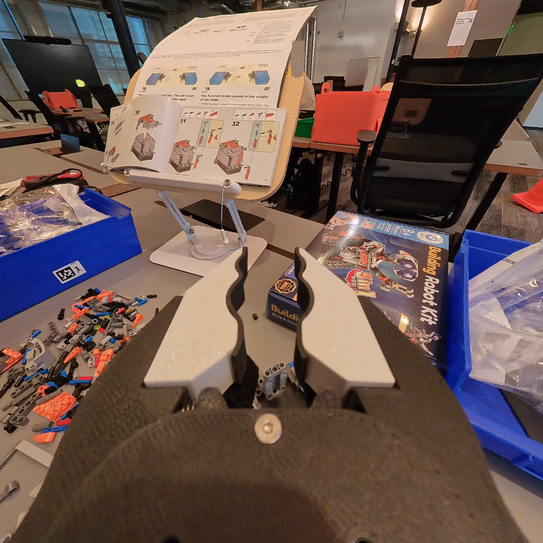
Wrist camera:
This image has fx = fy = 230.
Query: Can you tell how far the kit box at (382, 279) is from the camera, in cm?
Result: 34.2 centimeters
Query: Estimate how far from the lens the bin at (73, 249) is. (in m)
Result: 0.401 meters
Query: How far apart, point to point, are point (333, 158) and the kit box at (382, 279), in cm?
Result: 394.8 centimeters
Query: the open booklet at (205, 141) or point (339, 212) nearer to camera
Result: the open booklet at (205, 141)
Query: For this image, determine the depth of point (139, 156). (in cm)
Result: 37.6 centimeters
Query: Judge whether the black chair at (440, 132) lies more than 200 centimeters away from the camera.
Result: no
